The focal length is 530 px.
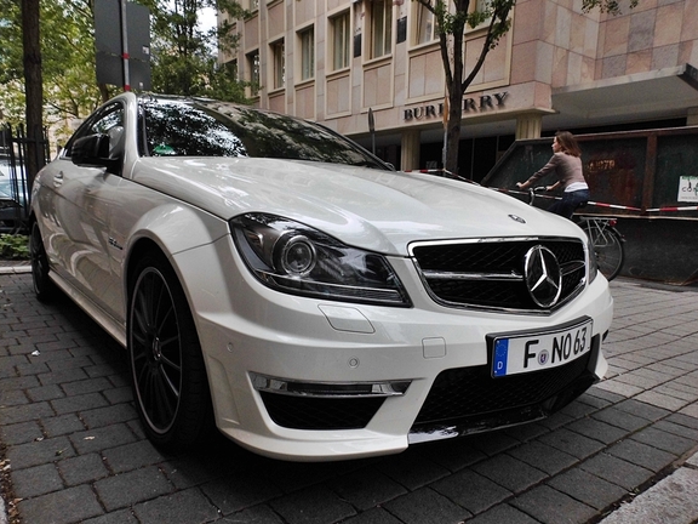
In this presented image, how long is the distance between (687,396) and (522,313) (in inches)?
70.8

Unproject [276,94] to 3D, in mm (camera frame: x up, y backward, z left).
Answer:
(7339, -23102, 3147)

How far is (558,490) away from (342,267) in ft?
4.01

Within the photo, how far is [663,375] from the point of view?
3335mm

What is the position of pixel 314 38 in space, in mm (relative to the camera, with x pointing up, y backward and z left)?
(8709, -20548, 1341)

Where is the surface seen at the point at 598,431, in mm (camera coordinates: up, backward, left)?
(-817, -2520, -1204)

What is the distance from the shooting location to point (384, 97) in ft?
57.2

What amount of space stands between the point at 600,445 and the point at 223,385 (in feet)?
5.69

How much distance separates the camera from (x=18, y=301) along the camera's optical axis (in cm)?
470

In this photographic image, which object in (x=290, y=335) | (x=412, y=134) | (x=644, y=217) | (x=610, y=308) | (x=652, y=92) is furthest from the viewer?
(x=412, y=134)

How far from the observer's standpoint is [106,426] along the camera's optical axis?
241cm

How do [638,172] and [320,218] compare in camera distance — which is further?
[638,172]

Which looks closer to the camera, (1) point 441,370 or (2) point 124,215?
(1) point 441,370

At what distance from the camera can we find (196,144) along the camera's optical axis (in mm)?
2763

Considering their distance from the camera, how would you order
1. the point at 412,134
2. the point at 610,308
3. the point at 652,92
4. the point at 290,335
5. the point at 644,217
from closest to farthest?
1. the point at 290,335
2. the point at 610,308
3. the point at 644,217
4. the point at 652,92
5. the point at 412,134

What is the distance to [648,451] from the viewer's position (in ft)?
7.69

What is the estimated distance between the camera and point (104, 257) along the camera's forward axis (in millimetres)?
2724

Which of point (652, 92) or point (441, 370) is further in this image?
point (652, 92)

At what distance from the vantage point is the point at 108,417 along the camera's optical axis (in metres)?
2.49

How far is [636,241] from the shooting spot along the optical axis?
7.08 meters

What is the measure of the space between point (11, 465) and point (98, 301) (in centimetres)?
107

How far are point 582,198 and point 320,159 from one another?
4506 mm

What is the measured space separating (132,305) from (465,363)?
4.85 feet
